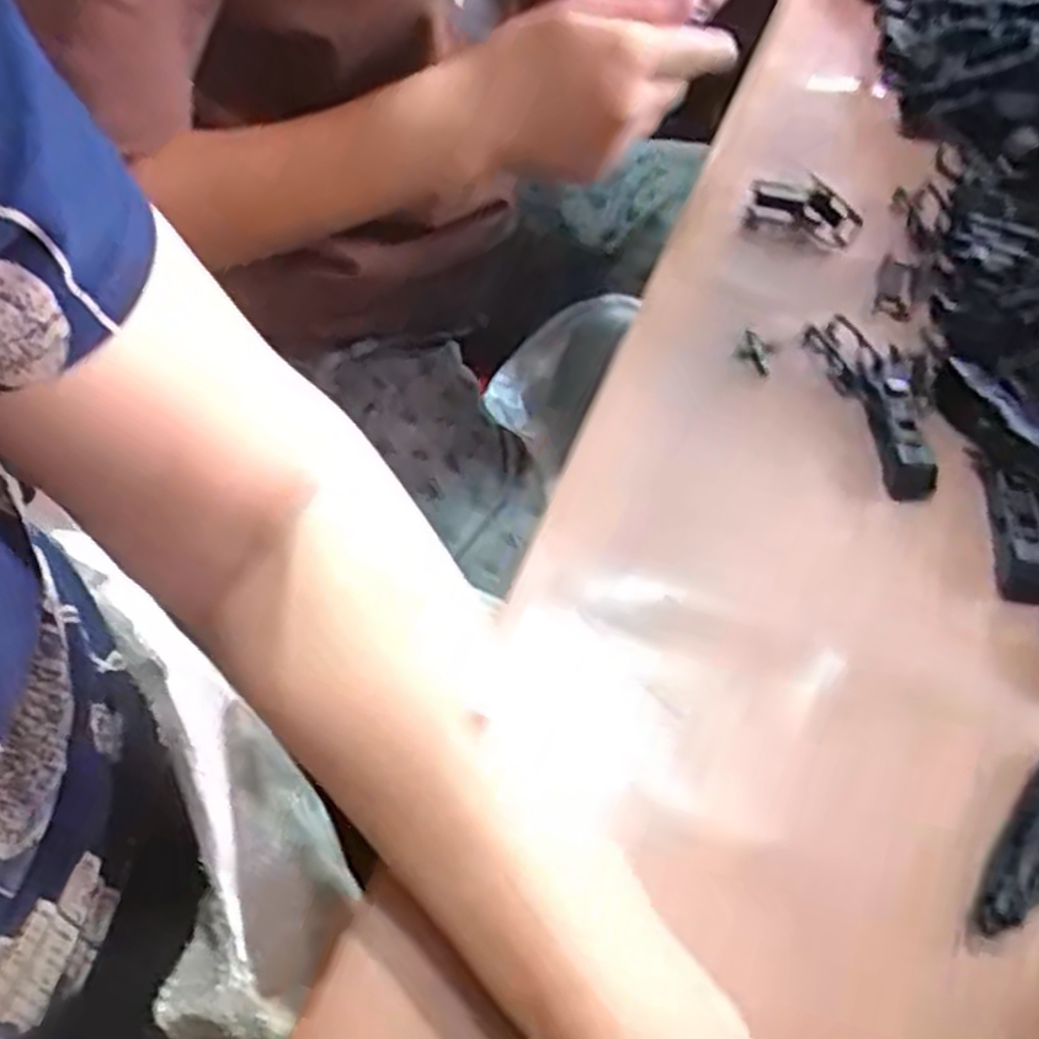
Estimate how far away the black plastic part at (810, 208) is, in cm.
47.6
